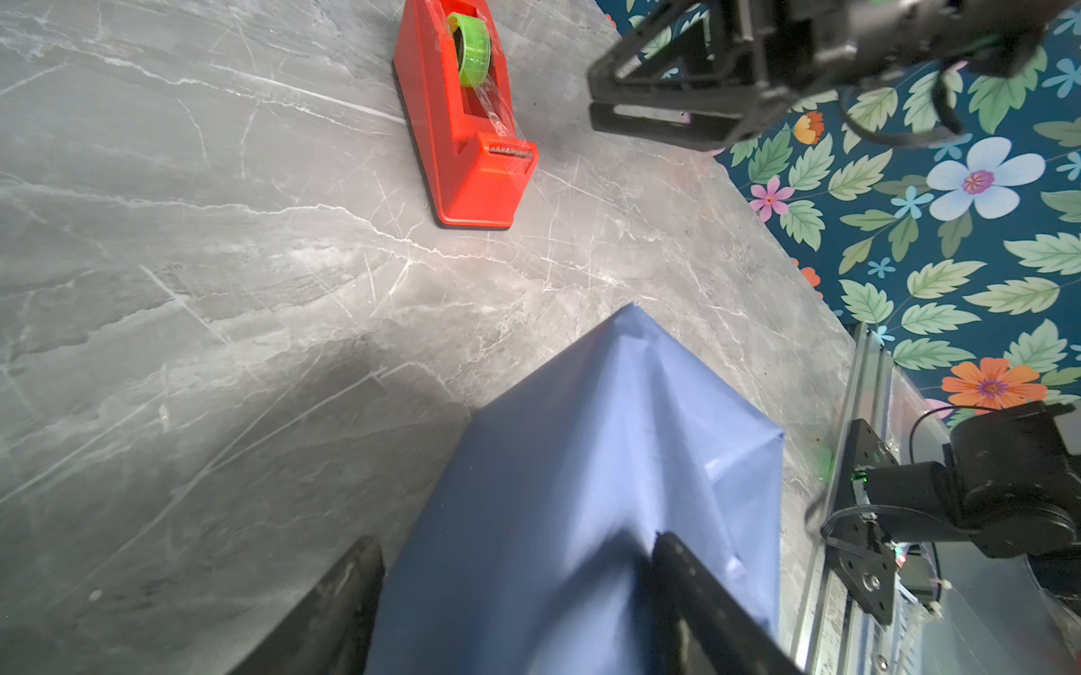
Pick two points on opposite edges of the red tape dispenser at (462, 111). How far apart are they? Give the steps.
Real span ≈ 7.6 cm
Endpoints: (410, 127), (510, 98)
Apparent span = sqrt((510 - 410)^2 + (127 - 98)^2) = 104 px
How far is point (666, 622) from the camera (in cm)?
7.7
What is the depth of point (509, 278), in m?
0.284
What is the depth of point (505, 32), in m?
0.414
